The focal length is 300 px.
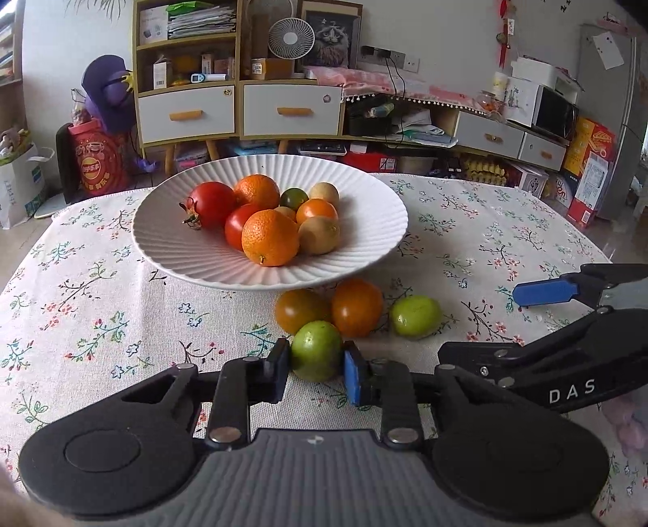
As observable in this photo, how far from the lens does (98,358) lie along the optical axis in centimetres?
14.3

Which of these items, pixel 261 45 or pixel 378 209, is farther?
pixel 261 45

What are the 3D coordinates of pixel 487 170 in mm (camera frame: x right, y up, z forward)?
(868, 539, 1272)

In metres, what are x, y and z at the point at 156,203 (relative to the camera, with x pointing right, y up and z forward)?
(-0.124, 0.058, 0.210)

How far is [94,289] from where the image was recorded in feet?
0.61

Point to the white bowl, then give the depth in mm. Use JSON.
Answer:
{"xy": [365, 195], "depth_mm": 250}

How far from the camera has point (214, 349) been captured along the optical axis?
0.16 metres

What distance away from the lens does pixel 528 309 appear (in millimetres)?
201

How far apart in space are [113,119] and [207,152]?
0.41 metres

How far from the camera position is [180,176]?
24.5 cm

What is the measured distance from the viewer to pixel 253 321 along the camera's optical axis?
0.18 metres

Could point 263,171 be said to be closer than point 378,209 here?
No

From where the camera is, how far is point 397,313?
0.547ft

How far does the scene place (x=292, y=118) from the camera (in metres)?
0.97

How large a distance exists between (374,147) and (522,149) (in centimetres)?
84.3

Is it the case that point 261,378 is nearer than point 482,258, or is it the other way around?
point 261,378

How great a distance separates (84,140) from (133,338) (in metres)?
1.16

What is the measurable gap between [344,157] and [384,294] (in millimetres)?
1034
